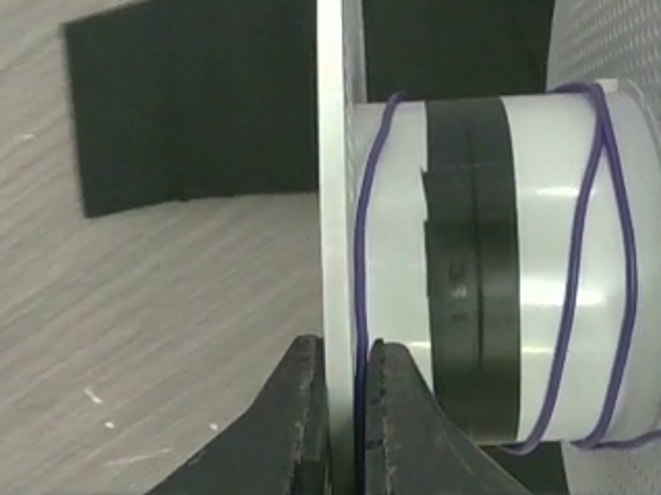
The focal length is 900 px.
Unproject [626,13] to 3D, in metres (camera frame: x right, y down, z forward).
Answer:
(0.062, -0.049, 0.184)

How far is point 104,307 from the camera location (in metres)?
0.475

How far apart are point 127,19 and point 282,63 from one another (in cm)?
9.2

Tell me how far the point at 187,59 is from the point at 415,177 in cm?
32.0

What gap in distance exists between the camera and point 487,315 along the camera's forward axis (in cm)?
17.5

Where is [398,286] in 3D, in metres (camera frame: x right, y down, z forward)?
(0.014, 0.008, 0.175)

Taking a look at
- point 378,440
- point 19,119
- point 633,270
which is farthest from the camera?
point 19,119

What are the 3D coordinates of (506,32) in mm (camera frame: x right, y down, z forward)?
(88, -107, 440)

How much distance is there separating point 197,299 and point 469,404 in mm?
298

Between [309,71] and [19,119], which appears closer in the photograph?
[309,71]

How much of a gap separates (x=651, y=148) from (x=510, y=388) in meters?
0.056

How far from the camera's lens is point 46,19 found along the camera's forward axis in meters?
0.497

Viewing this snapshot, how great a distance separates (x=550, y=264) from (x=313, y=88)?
0.984 ft

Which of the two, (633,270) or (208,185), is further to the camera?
(208,185)

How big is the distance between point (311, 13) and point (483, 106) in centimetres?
29.1

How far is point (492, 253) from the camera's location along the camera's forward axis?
17.5cm

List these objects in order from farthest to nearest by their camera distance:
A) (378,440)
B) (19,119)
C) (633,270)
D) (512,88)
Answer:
(19,119) > (512,88) > (633,270) > (378,440)

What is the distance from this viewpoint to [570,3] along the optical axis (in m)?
0.219

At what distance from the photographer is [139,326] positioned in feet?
1.544

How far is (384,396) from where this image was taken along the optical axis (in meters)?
0.109

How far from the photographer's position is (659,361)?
0.174 m

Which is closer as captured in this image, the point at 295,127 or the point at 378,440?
the point at 378,440

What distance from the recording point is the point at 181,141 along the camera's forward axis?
46.9cm
